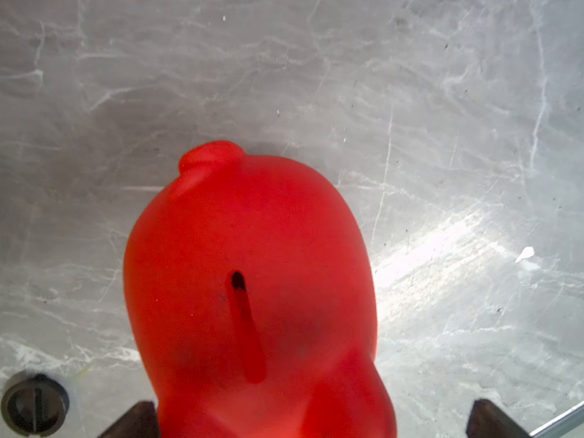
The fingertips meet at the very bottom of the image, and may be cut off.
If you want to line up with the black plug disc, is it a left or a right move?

left

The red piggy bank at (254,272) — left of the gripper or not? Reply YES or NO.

YES

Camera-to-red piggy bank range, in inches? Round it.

4

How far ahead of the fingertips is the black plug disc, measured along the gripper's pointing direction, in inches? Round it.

3

